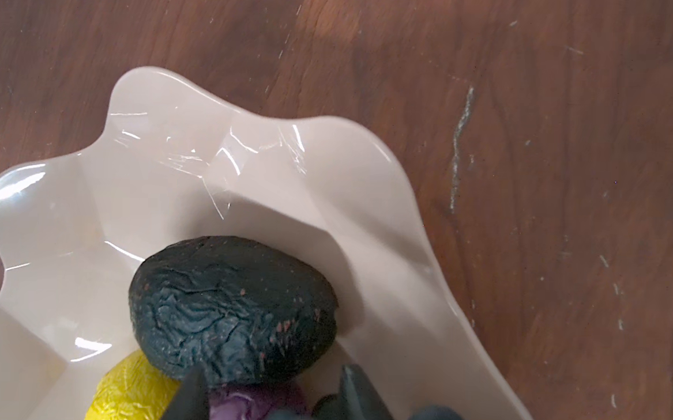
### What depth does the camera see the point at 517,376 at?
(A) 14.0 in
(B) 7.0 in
B

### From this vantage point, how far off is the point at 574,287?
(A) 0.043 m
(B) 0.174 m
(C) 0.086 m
B

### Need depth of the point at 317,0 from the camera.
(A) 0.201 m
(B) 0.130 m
A

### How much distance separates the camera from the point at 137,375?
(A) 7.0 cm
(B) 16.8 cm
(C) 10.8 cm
B

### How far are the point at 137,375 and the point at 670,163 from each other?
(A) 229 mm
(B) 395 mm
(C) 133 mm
A

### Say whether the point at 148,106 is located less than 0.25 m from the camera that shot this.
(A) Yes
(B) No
A

